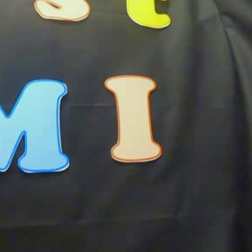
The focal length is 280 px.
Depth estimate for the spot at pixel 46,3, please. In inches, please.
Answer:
It's about 32.5 in away.
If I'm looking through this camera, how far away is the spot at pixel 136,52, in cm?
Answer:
I'd estimate 88.3 cm.
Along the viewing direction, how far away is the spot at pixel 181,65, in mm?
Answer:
Approximately 930 mm.
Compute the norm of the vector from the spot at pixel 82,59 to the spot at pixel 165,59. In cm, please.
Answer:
The distance is about 28.4 cm.
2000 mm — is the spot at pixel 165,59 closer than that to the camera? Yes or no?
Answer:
Yes
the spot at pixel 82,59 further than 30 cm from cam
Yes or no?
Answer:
Yes
